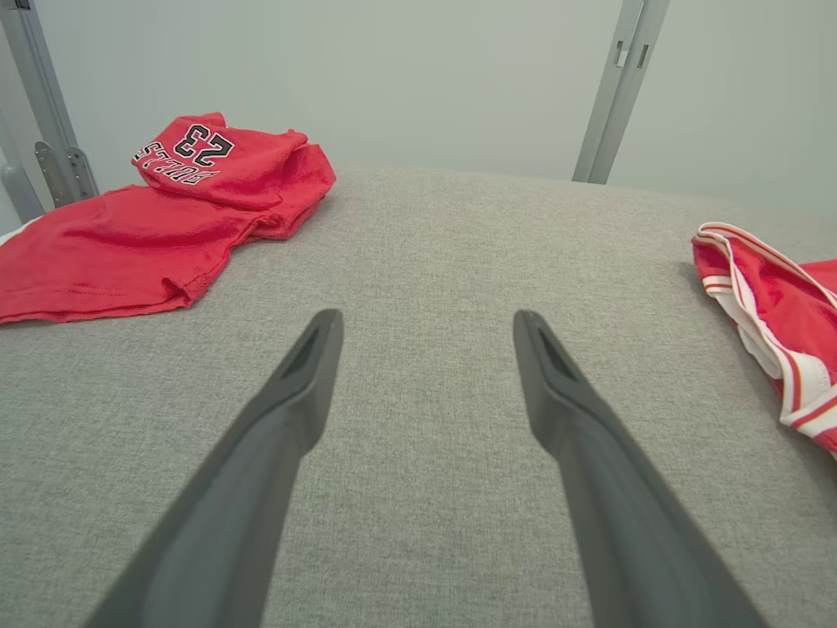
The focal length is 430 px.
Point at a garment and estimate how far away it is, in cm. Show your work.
Position in the image: (119, 255)
Edge pixels: (15, 320), (302, 135)
Apparent size = sqrt((302 - 15)^2 + (320 - 135)^2) = 341 px
True size: about 22.2 cm
Distance from the camera = focal length * true size / apparent size = 430 * 22.2 / 341 = 28.0 cm
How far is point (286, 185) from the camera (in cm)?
33.3
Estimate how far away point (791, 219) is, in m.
0.423
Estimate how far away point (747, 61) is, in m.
0.589
